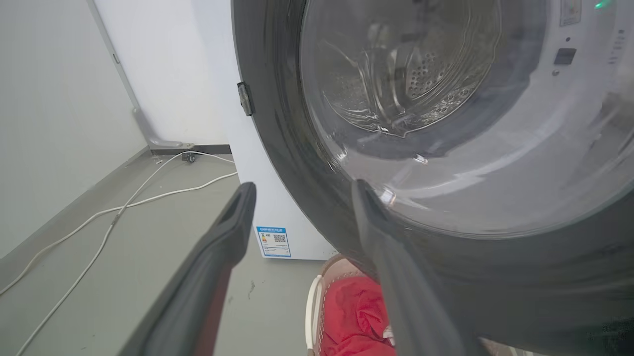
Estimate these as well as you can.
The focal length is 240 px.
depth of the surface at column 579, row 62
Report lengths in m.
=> 0.310m
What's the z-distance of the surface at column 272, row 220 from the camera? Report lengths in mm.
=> 531mm
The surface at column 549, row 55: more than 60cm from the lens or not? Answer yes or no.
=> no
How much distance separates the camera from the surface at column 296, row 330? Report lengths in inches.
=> 19.6in
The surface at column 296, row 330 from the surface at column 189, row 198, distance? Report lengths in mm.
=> 638mm
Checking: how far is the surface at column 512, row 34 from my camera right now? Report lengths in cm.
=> 31.5cm
